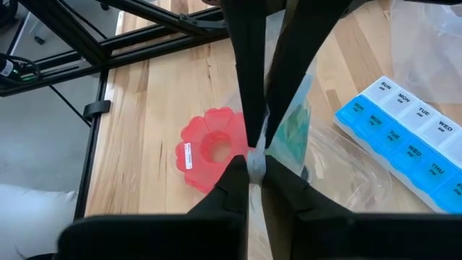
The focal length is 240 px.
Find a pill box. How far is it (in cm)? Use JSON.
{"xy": [404, 141], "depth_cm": 27.3}
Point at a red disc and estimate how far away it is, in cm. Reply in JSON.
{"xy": [209, 147], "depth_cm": 34.0}
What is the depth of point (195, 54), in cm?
46.3
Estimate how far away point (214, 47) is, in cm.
46.0
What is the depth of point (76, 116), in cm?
161.4
